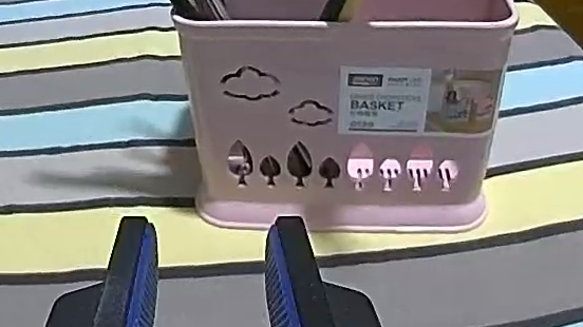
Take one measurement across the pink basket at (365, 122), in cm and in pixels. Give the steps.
Physical size: about 13.4 cm
Edge pixels: (183, 60), (506, 60)
Apparent size = 506 - 183 = 323 px
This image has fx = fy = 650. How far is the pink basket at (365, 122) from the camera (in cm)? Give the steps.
Distance = focal length * physical size / apparent size = 650 * 13.4 / 323 = 27.0 cm
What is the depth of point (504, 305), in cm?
24.3
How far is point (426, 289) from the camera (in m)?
0.259
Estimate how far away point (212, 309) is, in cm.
26.4
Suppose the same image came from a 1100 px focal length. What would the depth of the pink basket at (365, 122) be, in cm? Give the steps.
Distance = focal length * physical size / apparent size = 1100 * 13.4 / 323 = 45.6 cm
